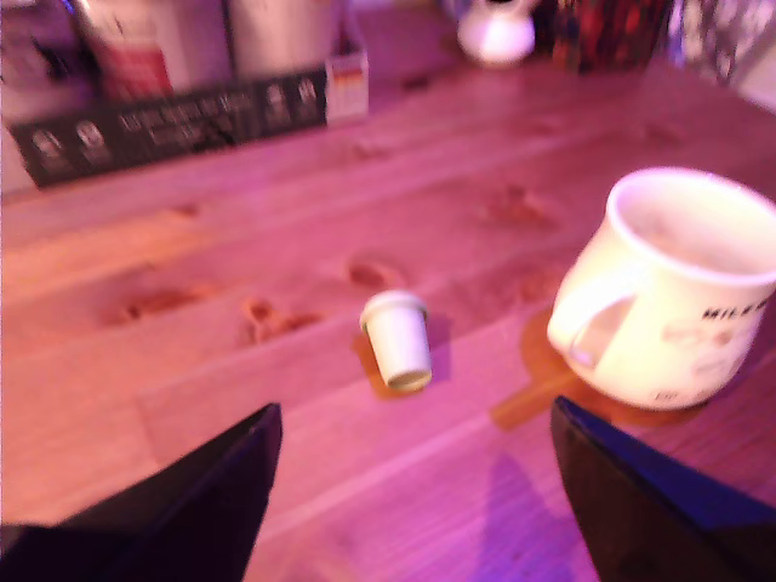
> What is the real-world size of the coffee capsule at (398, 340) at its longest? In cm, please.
about 5.0 centimetres
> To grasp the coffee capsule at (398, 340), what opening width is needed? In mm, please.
about 28 millimetres
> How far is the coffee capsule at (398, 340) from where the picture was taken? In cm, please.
about 26.3 centimetres
